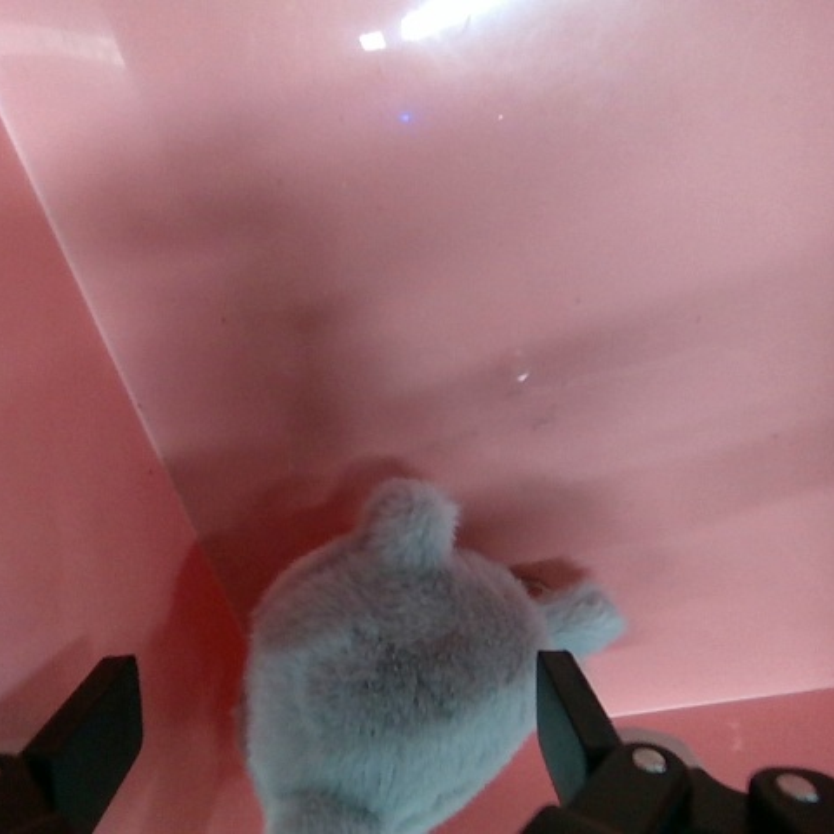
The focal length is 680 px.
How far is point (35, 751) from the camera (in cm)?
11.4
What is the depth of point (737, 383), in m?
0.184
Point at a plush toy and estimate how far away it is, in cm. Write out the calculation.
Position in the image: (391, 678)
Endpoints: (279, 577), (499, 768)
Size in pixels = sqrt((499 - 279)^2 + (768 - 577)^2) = 291 px
True size: about 7.7 cm
Depth = focal length * true size / size in pixels = 680 * 7.7 / 291 = 18.0 cm
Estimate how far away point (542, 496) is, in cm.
20.4
